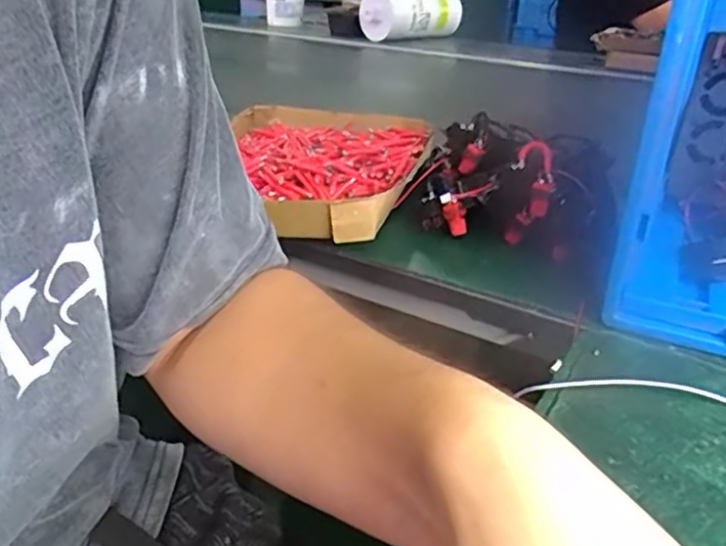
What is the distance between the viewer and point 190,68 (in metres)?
0.26

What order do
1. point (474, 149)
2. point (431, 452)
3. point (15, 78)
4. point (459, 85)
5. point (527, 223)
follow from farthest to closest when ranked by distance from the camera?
point (459, 85) → point (474, 149) → point (527, 223) → point (15, 78) → point (431, 452)

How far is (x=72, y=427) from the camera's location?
0.28m

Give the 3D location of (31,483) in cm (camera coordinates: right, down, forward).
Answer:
(-14.2, 9.0, 27.1)

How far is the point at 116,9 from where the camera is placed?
21.8 centimetres

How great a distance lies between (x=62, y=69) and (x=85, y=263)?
0.249 ft

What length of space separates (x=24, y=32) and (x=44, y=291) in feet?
0.31

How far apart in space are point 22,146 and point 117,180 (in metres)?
0.04

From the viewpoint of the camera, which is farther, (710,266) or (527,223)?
(527,223)

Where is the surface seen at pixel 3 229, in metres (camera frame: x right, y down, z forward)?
(-0.125, -0.015, 0.219)

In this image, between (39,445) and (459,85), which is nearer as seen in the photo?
(39,445)

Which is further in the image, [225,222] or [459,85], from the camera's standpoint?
[459,85]

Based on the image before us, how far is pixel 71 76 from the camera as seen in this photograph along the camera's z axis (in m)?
0.21

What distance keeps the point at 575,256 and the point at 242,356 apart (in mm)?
324

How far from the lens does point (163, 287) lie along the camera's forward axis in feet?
0.90

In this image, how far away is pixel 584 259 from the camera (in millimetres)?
497

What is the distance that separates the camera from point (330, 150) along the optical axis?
666 mm

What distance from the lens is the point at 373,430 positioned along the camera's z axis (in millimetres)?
202

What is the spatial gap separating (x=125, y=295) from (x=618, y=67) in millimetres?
1401

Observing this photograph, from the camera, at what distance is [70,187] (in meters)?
0.23

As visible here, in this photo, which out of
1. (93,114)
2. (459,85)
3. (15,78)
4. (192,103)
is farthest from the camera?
(459,85)

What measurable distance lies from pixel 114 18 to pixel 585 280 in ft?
1.29

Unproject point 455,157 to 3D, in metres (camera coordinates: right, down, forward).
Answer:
(0.088, -0.110, 0.608)
